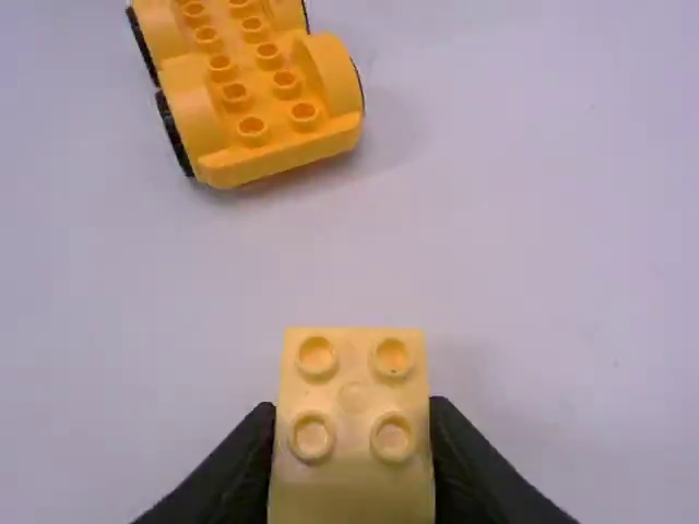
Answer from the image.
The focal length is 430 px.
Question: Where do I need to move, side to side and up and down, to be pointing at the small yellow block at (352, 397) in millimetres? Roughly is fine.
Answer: 0 millimeters left and 10 millimeters up

